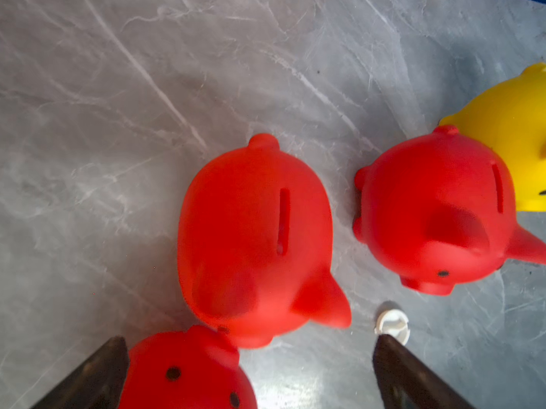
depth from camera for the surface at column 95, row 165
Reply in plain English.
Somewhere near 0.195 m.
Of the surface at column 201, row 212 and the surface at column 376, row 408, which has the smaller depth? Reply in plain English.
The nearer one is the surface at column 201, row 212.
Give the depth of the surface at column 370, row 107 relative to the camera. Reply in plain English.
Approximately 0.282 m.
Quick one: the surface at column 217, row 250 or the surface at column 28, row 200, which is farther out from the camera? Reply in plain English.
The surface at column 28, row 200.
